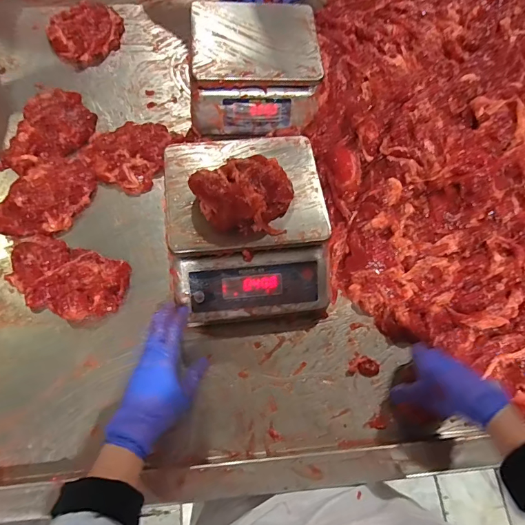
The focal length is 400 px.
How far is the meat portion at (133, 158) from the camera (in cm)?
71.1
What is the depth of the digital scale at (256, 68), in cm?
72.5
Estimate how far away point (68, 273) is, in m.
0.583
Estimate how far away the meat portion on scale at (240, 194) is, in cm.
54.3
